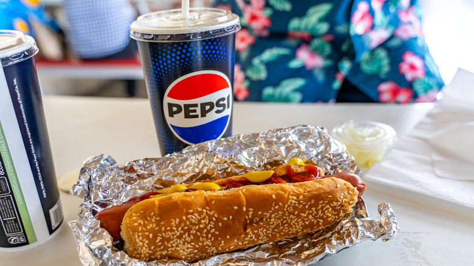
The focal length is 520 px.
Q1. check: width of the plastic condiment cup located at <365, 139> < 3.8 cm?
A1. nope

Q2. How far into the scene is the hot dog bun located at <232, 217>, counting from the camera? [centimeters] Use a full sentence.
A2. Seen from the camera, the hot dog bun located at <232, 217> lies at a depth of 41.6 cm.

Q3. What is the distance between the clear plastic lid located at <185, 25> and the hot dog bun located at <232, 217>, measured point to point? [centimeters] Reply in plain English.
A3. Straight-line distance, the clear plastic lid located at <185, 25> to the hot dog bun located at <232, 217>: 16.0 cm.

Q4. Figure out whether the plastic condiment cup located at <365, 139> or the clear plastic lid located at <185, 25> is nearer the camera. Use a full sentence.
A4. Checking the clear plastic lid located at <185, 25> against the plastic condiment cup located at <365, 139>, the one with less depth is the clear plastic lid.

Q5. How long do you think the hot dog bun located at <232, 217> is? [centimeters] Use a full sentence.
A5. The overall length of the hot dog bun located at <232, 217> works out to 18.8 cm.

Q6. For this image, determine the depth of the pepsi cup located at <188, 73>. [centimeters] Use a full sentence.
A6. Along the camera's viewing axis, the pepsi cup located at <188, 73> is 43.8 cm out.

